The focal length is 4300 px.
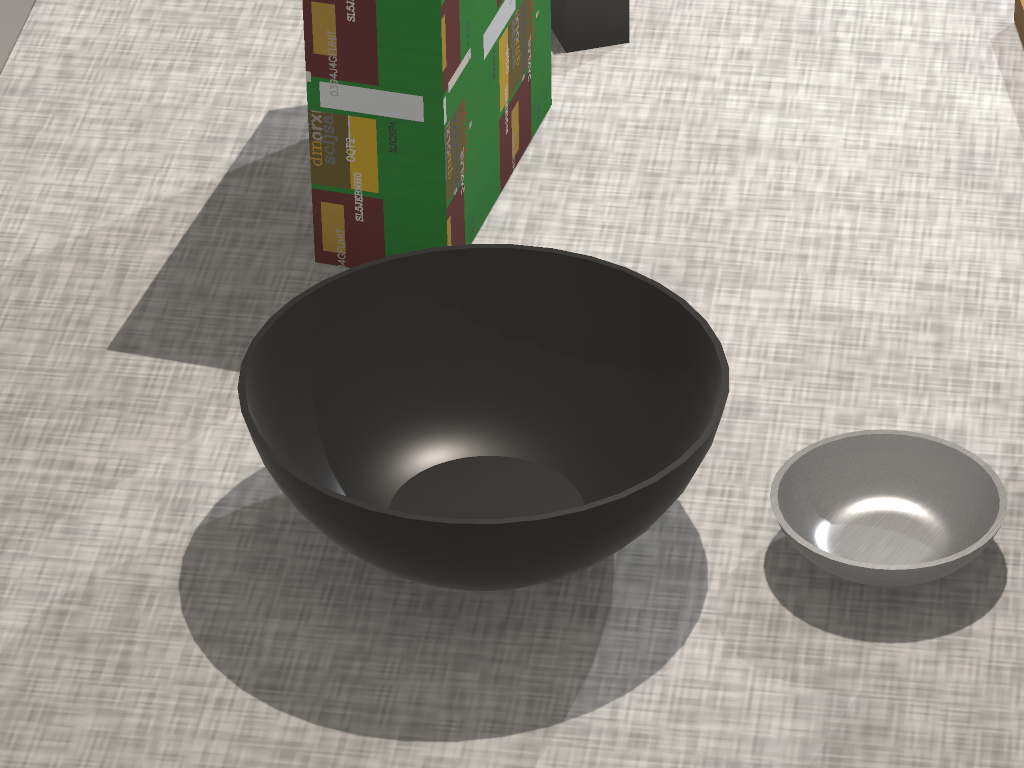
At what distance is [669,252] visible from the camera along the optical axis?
1.902m

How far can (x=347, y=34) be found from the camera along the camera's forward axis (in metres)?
1.826

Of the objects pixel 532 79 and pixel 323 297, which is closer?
pixel 323 297

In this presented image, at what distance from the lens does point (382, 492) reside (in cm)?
174.8

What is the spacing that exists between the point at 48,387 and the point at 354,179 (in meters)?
0.163

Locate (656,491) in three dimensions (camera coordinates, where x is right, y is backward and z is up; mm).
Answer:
(55, -1647, -41)

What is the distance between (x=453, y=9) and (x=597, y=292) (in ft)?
0.476

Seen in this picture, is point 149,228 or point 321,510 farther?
point 149,228

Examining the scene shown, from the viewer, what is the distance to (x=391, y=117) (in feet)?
6.045

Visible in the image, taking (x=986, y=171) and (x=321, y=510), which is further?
(x=986, y=171)

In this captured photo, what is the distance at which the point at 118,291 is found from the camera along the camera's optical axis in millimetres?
1883

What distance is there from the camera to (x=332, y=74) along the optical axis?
1.839m

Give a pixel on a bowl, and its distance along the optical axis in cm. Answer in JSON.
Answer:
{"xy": [888, 506], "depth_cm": 173.7}

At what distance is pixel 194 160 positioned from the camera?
197.1cm

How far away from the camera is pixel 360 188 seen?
1869mm

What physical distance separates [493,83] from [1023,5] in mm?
289

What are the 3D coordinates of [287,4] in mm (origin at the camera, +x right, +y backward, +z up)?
(-109, -2088, 184)

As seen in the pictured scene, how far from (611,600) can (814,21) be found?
0.465m
